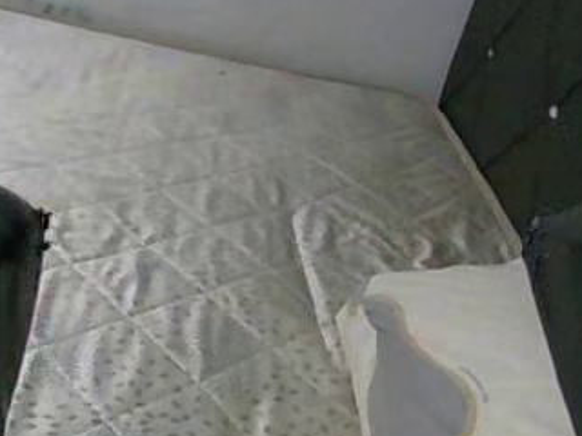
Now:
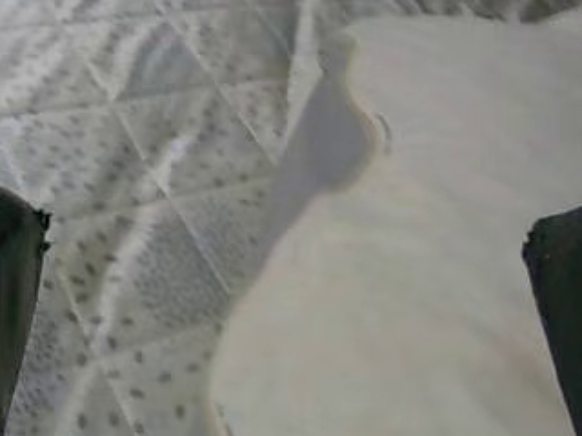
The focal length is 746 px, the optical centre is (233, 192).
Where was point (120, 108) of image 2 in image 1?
[207, 385]
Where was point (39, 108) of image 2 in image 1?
[144, 399]
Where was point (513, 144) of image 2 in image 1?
hidden
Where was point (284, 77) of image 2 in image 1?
[317, 330]
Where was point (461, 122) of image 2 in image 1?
[528, 366]
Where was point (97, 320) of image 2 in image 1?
out of view
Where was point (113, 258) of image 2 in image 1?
out of view
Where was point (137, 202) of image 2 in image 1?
out of view
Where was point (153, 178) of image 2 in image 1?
out of view
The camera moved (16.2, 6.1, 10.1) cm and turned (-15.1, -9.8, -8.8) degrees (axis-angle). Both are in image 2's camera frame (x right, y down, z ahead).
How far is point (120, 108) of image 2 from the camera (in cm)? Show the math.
Same point in image 1: (207, 385)
Lens distortion: small
Without the rotation = (207, 385) rotated by (15.1, 9.8, 8.8) degrees = (321, 189)
Shift in x = 321 − 120 = 201 px
Pixels from centre = 321 − 233 = 88 px
Depth = (focal length × move right − pixels from centre × move ahead) ÷ shift = (746 × 16.2 − 88 × 10.1) ÷ 201 = (12085.2 − 888.8) ÷ 201 = 11196.4 ÷ 201 = 55.7 cm
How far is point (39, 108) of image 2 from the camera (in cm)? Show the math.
Same point in image 1: (144, 399)
Lens distortion: small
Without the rotation = (144, 399) rotated by (15.1, 9.8, 8.8) degrees = (259, 191)
Shift in x = 259 − 39 = 220 px
Pixels from centre = 259 − 233 = 26 px
Depth = (focal length × move right − pixels from centre × move ahead) ÷ shift = (746 × 16.2 − 26 × 10.1) ÷ 220 = (12085.2 − 262.6) ÷ 220 = 11822.6 ÷ 220 = 53.7 cm
